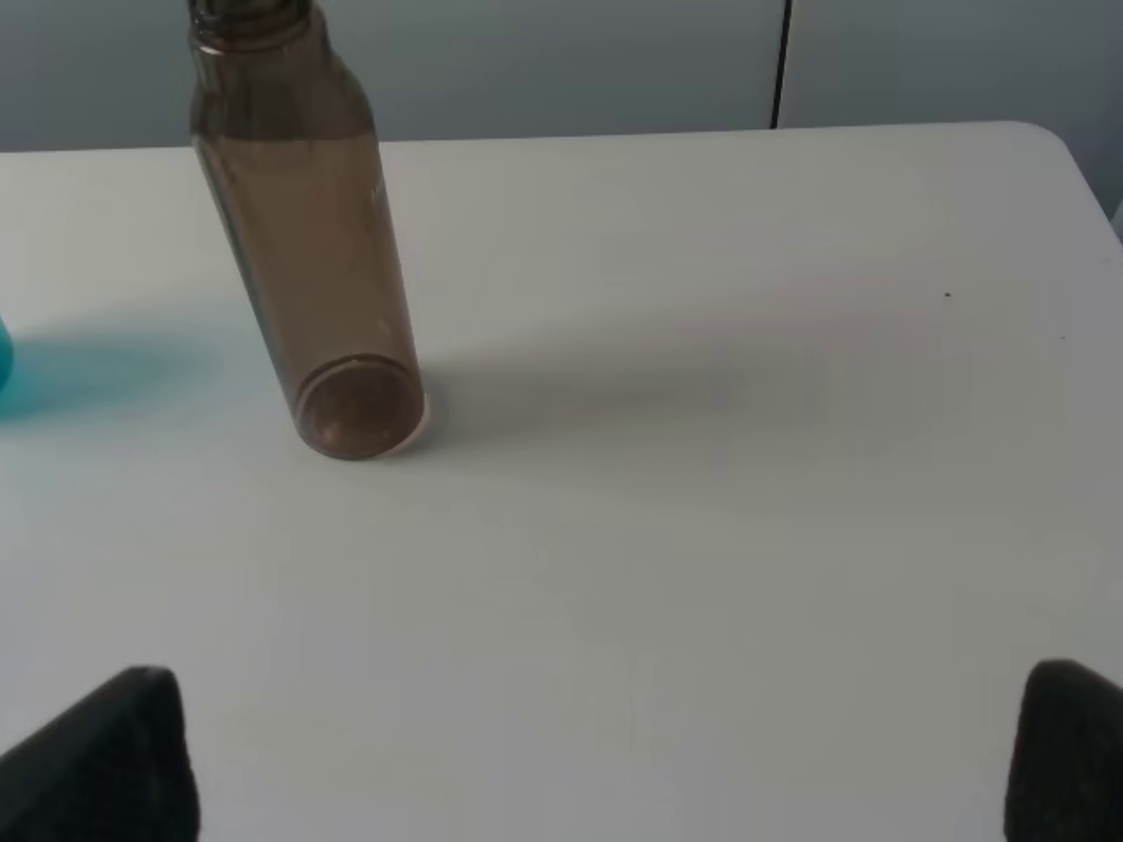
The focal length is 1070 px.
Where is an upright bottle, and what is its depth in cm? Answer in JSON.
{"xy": [316, 246], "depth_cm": 38.6}
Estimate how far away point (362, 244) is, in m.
0.40
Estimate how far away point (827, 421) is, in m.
0.49
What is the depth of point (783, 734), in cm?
39.4
